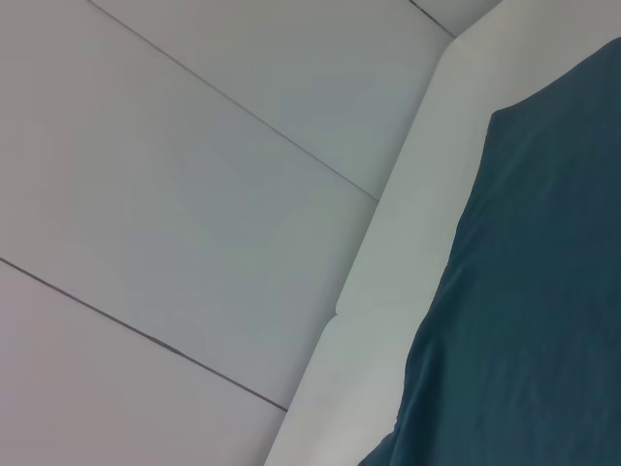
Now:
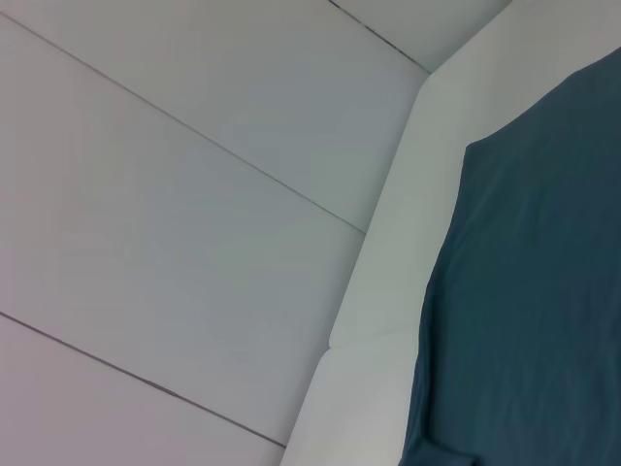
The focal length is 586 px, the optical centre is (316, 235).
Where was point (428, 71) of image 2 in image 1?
[452, 35]
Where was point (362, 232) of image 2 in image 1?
[375, 199]
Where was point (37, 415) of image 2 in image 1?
[37, 365]
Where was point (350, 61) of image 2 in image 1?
[372, 20]
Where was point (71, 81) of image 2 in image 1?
[82, 24]
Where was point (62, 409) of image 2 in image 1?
[63, 361]
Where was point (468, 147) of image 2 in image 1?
[493, 114]
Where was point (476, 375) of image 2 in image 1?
[492, 349]
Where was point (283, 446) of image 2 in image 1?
[285, 409]
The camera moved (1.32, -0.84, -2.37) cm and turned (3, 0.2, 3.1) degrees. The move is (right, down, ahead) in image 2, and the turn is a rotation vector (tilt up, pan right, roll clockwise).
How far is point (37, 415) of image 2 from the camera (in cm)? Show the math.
Same point in image 1: (37, 365)
Lens distortion: small
Without the rotation = (37, 365) rotated by (-3, -0.2, -3.1) degrees = (39, 413)
Shift in x = 39 − 37 = 2 px, too small to triangulate
Depth by eye ≈ 75.6 cm
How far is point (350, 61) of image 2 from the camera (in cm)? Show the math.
Same point in image 1: (372, 20)
Lens distortion: small
Without the rotation = (372, 20) rotated by (-3, -0.2, -3.1) degrees = (358, 52)
Shift in y = 52 − 61 = -9 px, too small to triangulate
Depth by eye ≈ 107.9 cm
